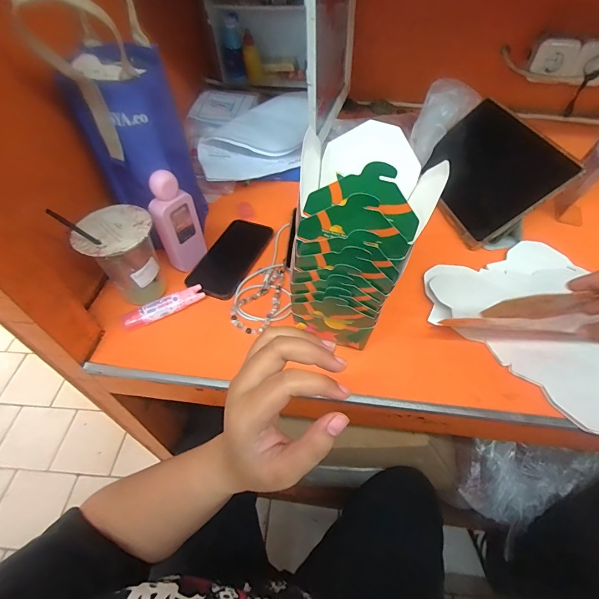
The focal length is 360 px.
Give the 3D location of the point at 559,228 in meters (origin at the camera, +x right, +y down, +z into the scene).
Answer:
(0.467, -0.127, 0.640)

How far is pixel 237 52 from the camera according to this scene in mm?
818

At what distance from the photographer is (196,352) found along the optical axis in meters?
0.56

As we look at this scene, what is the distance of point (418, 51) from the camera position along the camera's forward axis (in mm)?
859

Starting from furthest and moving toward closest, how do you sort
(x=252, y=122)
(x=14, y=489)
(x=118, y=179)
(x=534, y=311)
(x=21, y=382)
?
(x=21, y=382) → (x=14, y=489) → (x=252, y=122) → (x=118, y=179) → (x=534, y=311)

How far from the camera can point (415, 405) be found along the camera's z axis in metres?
0.42

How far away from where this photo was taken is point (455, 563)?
105.7cm

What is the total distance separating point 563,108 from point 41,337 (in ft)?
3.53

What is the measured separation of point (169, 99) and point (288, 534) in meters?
1.07

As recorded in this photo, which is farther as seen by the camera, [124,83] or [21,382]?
[21,382]

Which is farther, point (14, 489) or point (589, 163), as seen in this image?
point (14, 489)

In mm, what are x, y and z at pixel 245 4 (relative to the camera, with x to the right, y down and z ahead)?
(-112, -612, 754)

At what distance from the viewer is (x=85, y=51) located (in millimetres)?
457

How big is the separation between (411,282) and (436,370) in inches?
5.44

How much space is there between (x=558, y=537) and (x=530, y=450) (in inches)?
9.02

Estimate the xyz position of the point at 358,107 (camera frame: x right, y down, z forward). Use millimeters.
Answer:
(147, -476, 893)

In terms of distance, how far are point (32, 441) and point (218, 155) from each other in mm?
1262

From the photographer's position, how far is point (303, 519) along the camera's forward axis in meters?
1.02

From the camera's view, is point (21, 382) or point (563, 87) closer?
point (563, 87)

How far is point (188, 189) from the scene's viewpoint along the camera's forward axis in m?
0.53

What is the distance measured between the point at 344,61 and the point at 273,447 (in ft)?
2.56

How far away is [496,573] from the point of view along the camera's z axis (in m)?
0.91

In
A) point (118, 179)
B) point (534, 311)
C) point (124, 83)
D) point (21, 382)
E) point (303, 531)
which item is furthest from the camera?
point (21, 382)
